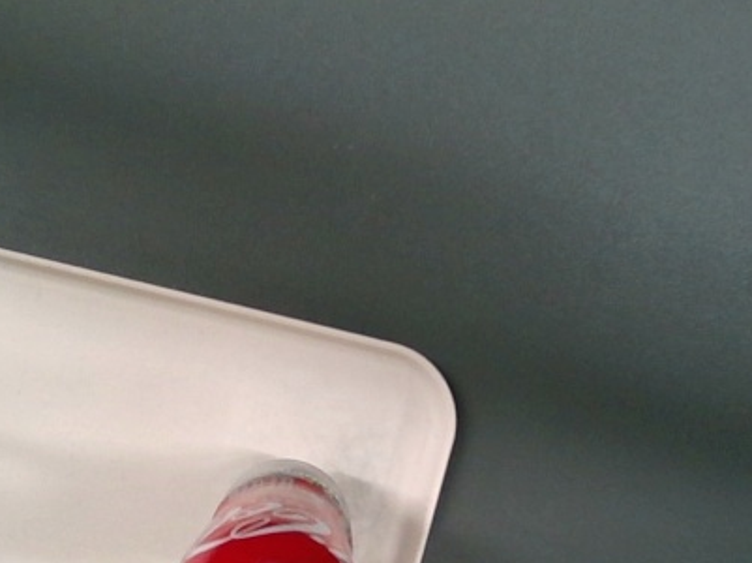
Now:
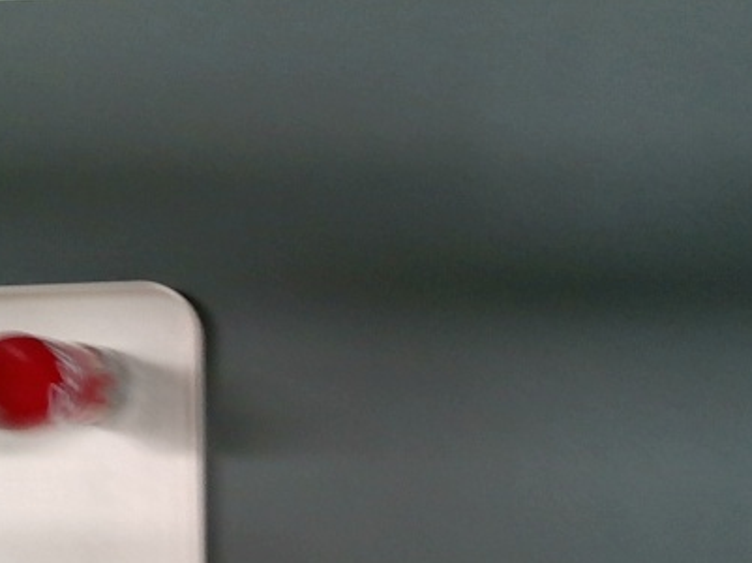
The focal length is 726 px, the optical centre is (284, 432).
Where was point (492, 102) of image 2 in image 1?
out of view
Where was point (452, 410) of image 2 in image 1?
out of view
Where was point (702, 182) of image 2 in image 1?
out of view
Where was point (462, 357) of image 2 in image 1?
out of view
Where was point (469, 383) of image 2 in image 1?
out of view
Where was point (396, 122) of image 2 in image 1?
out of view
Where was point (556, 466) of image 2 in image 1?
out of view
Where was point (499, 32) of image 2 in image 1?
out of view
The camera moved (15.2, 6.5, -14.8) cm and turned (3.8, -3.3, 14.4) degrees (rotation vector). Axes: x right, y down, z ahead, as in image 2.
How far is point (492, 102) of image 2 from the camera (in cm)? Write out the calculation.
Same point in image 1: out of view, so can't triangulate
Estimated depth ≈ 43.9 cm
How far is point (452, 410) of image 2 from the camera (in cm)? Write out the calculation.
Same point in image 1: out of view, so can't triangulate
Estimated depth ≈ 45.1 cm
